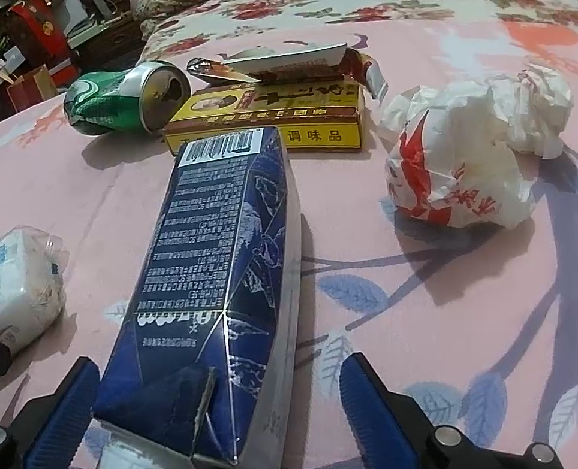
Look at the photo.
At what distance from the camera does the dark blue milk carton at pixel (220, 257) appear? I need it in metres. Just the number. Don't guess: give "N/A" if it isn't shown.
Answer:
0.101
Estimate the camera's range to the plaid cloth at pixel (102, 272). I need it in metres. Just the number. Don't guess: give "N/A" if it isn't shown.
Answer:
N/A
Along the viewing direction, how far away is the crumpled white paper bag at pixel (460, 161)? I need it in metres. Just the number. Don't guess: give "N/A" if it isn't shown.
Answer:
0.116
